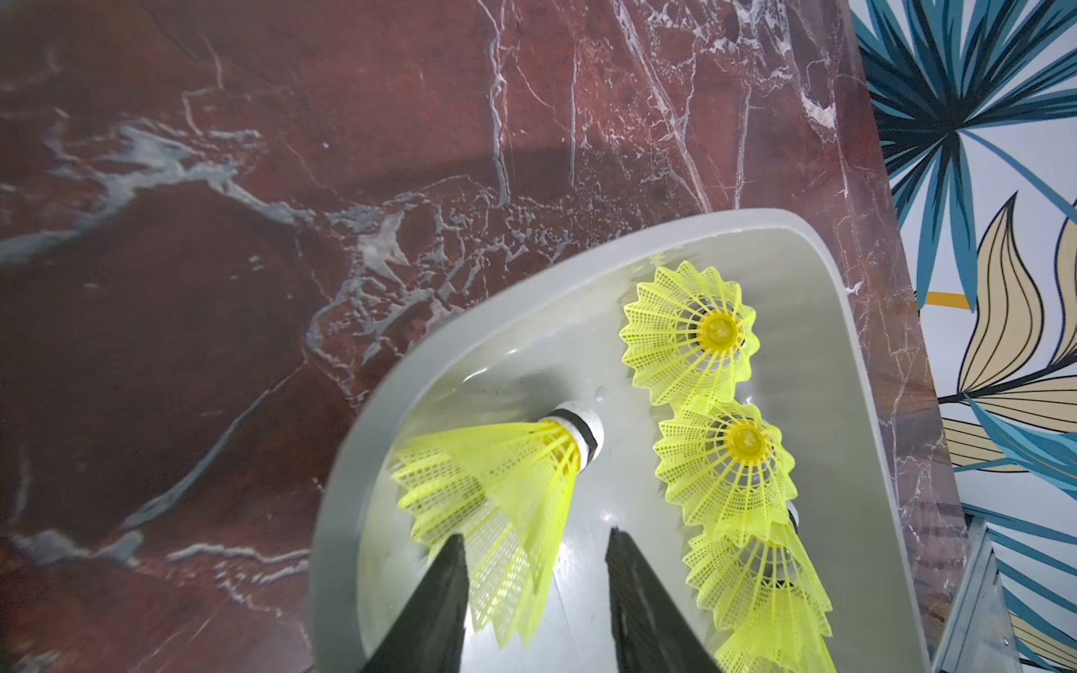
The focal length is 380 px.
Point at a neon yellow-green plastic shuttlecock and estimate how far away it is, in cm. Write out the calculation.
Pixel: (690, 337)
Edges: (677, 268), (699, 398)
Apparent span = √((699 − 677)² + (398 − 268)²) = 132 px
Physical span ≈ 6.0 cm
Distance from the camera = focal length × physical span ÷ apparent span = 380 × 6.0 ÷ 132 = 17.3 cm
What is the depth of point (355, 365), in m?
0.136
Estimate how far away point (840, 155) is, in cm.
35.4
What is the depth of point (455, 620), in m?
0.079
